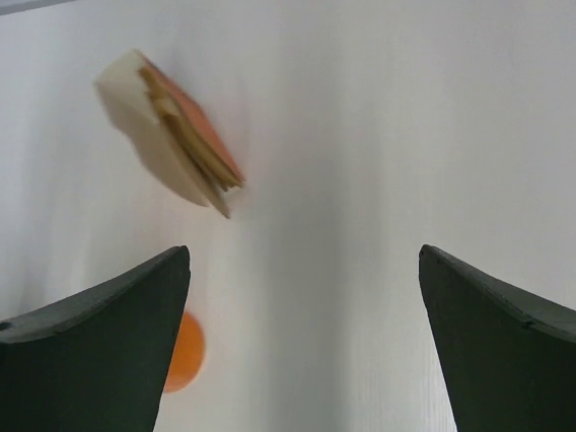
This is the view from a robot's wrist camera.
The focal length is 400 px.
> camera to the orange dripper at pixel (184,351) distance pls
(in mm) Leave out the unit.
431
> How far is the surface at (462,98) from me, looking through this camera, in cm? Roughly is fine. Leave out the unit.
41
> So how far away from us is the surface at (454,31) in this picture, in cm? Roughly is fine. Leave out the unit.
43
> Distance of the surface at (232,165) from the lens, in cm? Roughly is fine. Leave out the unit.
44
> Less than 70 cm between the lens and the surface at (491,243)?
yes
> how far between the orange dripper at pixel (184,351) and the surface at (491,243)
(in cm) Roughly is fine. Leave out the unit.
34
